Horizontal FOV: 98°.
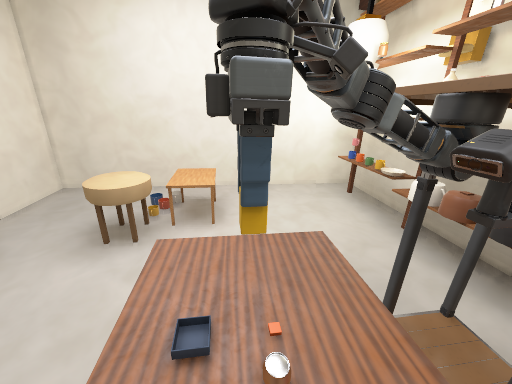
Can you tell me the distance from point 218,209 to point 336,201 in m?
1.741

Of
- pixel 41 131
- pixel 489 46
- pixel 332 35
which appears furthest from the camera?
pixel 41 131

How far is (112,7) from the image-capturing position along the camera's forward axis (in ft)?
9.278

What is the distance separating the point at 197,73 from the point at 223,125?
80.1cm

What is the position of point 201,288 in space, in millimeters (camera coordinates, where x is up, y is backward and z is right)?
(-283, -650, -160)

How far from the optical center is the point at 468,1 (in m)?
1.851

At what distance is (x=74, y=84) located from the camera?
3.050 metres

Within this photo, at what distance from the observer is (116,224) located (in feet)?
8.132

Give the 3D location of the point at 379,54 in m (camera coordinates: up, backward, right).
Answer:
(1.446, -2.337, 1.299)

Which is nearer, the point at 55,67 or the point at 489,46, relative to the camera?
the point at 489,46

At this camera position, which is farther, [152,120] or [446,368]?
[152,120]

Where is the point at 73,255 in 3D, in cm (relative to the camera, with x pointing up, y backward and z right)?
(-55.7, -194.9, -160.1)

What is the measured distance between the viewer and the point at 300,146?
3.824 metres

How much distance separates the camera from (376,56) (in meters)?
2.523

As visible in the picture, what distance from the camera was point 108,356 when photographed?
0.467 meters

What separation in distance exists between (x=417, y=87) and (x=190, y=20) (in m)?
3.357

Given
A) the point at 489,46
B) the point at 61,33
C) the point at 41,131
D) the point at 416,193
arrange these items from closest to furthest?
1. the point at 416,193
2. the point at 489,46
3. the point at 61,33
4. the point at 41,131

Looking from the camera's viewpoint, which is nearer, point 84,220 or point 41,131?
point 84,220

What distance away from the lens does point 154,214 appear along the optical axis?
2659mm

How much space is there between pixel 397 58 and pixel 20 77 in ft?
14.677

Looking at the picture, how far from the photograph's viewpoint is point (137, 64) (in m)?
3.076

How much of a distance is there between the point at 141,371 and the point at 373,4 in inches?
142.75

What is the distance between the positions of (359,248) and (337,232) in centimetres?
31.9
